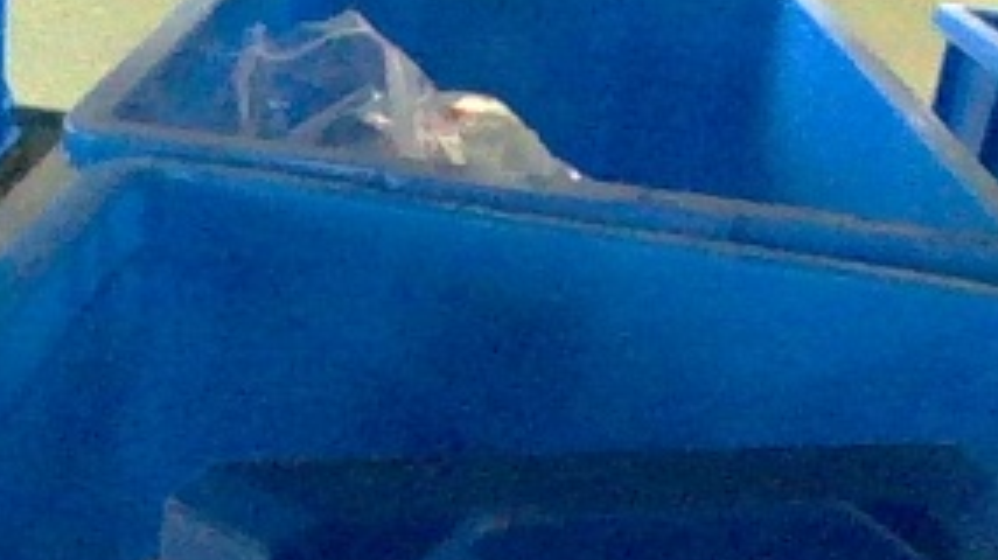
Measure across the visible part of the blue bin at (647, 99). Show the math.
Actual span: about 34.3 cm
Endpoints: (154, 35), (953, 140)
Span in the image = sqrt((953 - 154)^2 + (140 - 35)^2) = 806 px
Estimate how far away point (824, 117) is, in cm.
74.7
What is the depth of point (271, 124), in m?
0.696
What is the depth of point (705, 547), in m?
0.068
